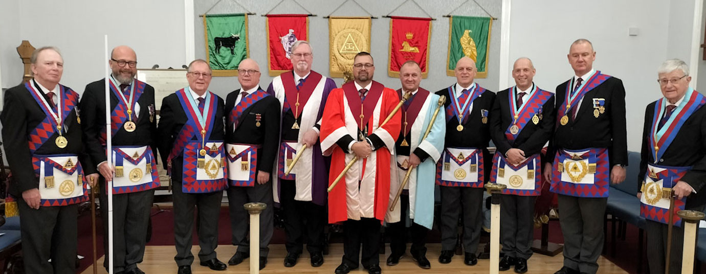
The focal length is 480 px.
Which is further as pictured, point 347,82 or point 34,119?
point 347,82

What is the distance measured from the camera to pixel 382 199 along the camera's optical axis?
3.26 meters

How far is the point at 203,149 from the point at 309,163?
0.74m

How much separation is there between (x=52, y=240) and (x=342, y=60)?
3455mm

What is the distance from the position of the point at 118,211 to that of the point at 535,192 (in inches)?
112

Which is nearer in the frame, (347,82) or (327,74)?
(347,82)

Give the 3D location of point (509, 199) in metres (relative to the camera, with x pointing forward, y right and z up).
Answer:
(3.48, 1.14, -0.45)

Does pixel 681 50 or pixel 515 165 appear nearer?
pixel 515 165

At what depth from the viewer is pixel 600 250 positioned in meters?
3.23

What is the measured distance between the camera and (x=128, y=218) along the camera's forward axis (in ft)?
10.5

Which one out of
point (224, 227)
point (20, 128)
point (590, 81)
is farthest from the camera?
point (224, 227)

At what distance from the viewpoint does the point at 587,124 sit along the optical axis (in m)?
3.12

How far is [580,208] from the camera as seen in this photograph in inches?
127

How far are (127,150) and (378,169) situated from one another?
163cm

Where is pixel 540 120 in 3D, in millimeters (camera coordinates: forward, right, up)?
(3350, 1314, 113)

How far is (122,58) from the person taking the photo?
304 cm

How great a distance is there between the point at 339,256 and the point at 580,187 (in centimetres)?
191

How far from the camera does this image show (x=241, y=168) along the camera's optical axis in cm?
343

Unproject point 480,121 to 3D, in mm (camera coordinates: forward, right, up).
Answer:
(3527, 942, 115)

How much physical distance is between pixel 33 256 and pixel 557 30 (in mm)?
5389

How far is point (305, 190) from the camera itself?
3.49 meters

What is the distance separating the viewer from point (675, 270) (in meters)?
2.84

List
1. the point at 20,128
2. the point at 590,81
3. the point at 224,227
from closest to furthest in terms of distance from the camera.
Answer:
the point at 20,128 → the point at 590,81 → the point at 224,227
